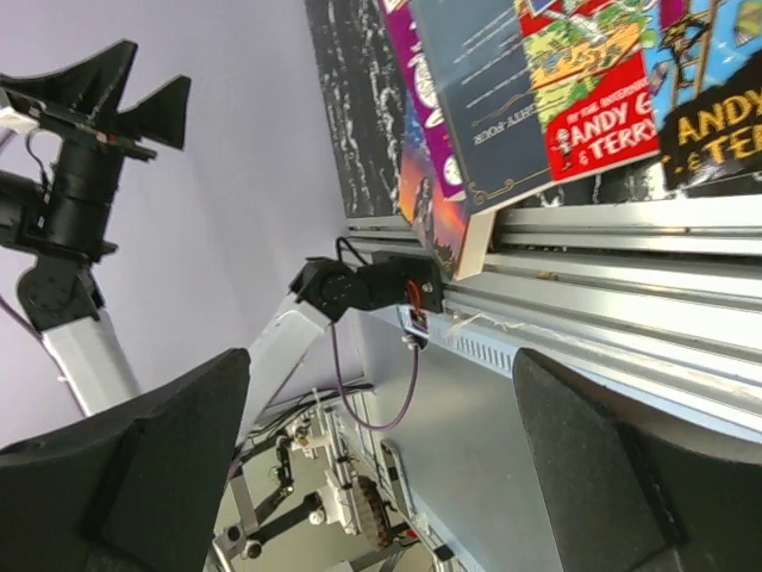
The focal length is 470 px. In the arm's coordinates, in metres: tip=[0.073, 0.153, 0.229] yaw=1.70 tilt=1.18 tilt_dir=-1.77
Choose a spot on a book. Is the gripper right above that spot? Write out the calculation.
Book: at (703, 44)
Where the gripper would land: right of the image
Error right in the image: about -0.044 m
Error up in the image: about 0.078 m
Image right, in the arm's axes = (cos(yaw), sin(yaw)) = (cos(1.70), sin(1.70)) = (-0.129, 0.992)
Image up, in the arm's axes = (-sin(yaw), cos(yaw)) = (-0.992, -0.129)
Move = error right * image right + error up * image up = -0.044 * (-0.129, 0.992) + 0.078 * (-0.992, -0.129) = (-0.072, -0.054) m
Goal = tip + move = (0.073, 0.153) + (-0.072, -0.054) = (0.001, 0.099) m
Length of the move = sqrt((-0.072)^2 + (-0.054)^2) = 0.090 m
Lined up (within 0.02 m)? 0.090 >= 0.02, so no
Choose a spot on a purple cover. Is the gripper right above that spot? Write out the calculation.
Purple cover: at (400, 24)
Where the gripper would land: right of the image
Error right in the image: about -0.286 m
Error up in the image: about 0.079 m
Image right, in the arm's axes = (cos(yaw), sin(yaw)) = (cos(1.70), sin(1.70)) = (-0.129, 0.992)
Image up, in the arm's axes = (-sin(yaw), cos(yaw)) = (-0.992, -0.129)
Move = error right * image right + error up * image up = -0.286 * (-0.129, 0.992) + 0.079 * (-0.992, -0.129) = (-0.041, -0.294) m
Goal = tip + move = (0.073, 0.153) + (-0.041, -0.294) = (0.032, -0.141) m
Length of the move = sqrt((-0.041)^2 + (-0.294)^2) = 0.297 m
Lined up (within 0.02 m)? 0.297 >= 0.02, so no
